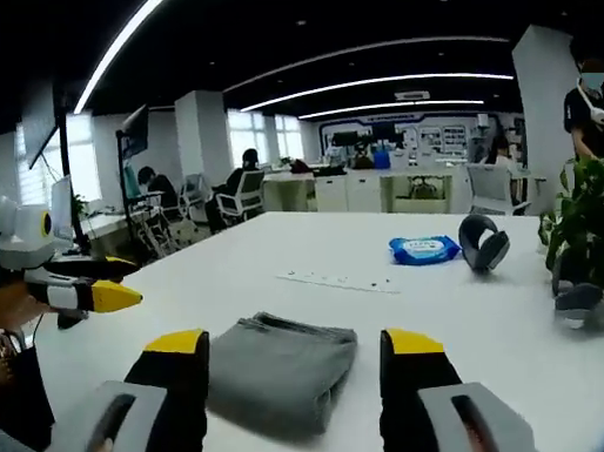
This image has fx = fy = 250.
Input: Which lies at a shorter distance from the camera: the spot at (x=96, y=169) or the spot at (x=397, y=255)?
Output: the spot at (x=397, y=255)
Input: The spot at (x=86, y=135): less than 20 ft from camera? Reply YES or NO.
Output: YES
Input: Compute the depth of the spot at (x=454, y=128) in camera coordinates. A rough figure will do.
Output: 16 ft
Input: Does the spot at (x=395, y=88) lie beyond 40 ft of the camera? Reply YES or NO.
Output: NO
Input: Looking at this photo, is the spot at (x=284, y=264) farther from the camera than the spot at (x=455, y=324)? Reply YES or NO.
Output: YES
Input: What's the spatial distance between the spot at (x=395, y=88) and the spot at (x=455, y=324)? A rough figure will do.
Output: 21 ft
